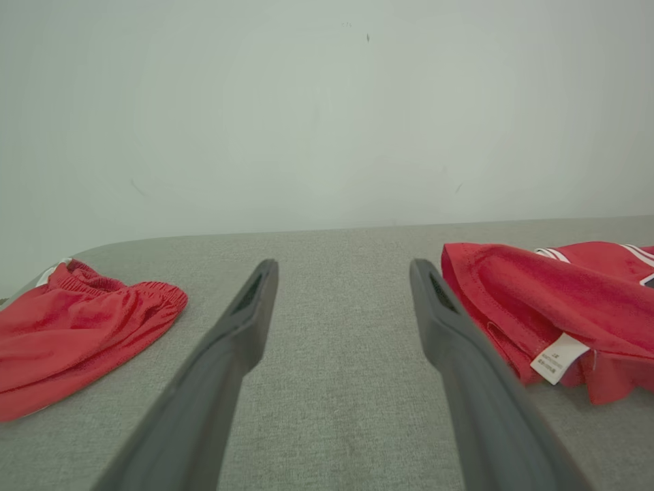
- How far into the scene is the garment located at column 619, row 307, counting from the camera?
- Around 213mm.
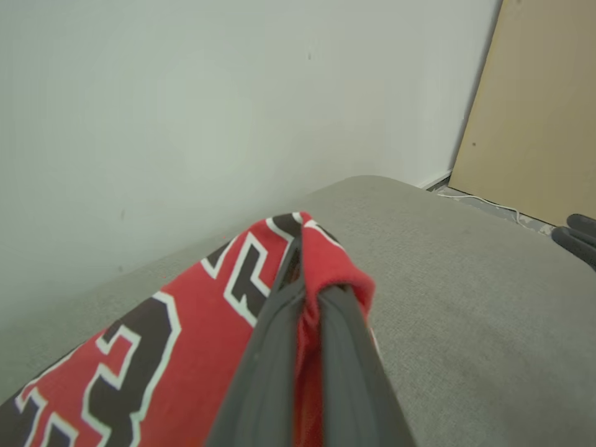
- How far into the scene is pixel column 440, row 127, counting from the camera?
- Around 1073mm.
